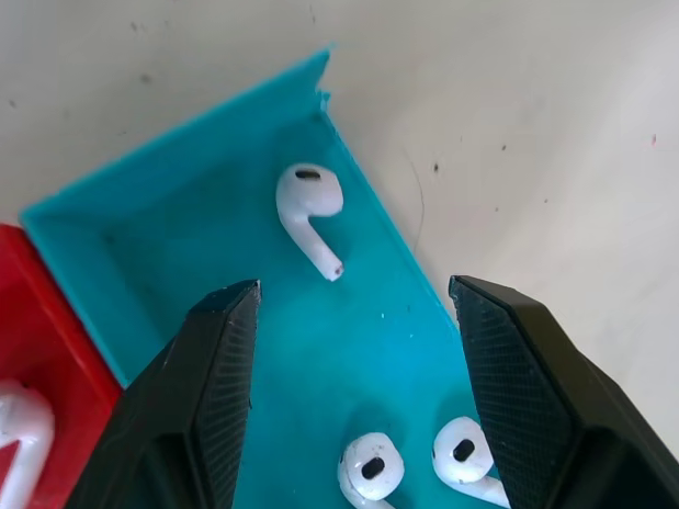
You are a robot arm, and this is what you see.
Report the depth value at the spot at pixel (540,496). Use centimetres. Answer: Roughly 6.6 centimetres from the viewpoint.
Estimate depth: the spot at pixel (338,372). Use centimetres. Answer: Maybe 14.0 centimetres.
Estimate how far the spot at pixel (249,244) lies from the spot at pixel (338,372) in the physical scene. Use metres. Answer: 0.050 metres
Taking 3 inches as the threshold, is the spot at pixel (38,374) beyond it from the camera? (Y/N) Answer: Y
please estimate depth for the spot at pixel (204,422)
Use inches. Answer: It's roughly 2.5 inches from the lens.
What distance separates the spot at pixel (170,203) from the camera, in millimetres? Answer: 131 millimetres, roughly.
